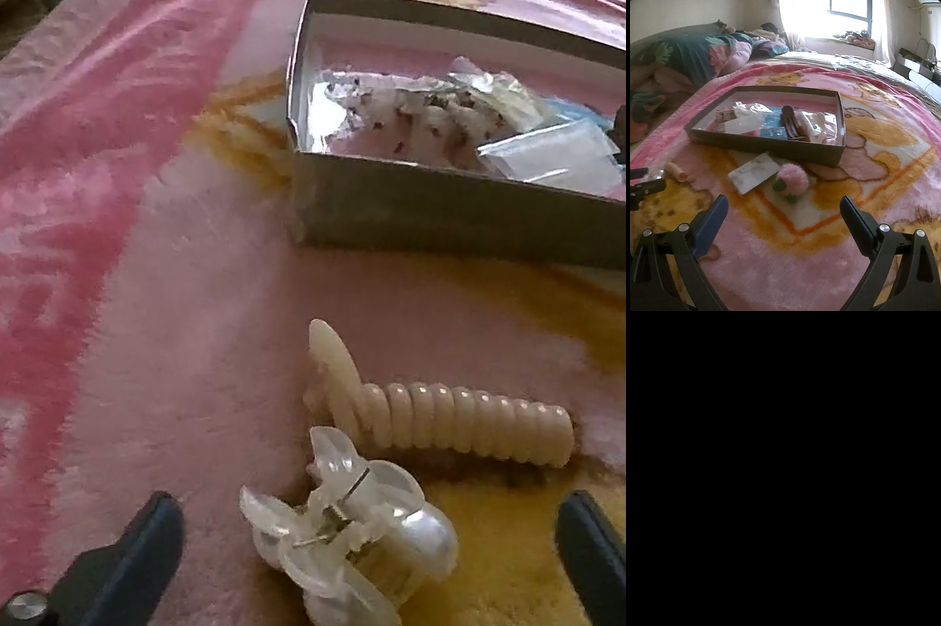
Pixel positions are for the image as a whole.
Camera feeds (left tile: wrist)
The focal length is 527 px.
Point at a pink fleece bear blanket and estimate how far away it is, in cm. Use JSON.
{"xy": [44, 299], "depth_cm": 15.7}
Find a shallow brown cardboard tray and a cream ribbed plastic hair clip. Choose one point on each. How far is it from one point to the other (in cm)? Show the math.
Shallow brown cardboard tray: at (548, 230), depth: about 18.8 cm
Cream ribbed plastic hair clip: at (454, 418), depth: about 13.5 cm
Offset across the image: about 8.0 cm
Depth offset = 18.8 - 13.5 = 5.3 cm
Straight-line distance = sqrt(offset across the image^2 + depth offset^2) = sqrt(8.0^2 + 5.3^2) = 9.6 cm
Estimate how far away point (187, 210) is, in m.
0.193
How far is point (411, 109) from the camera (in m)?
0.214
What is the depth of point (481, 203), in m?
0.177
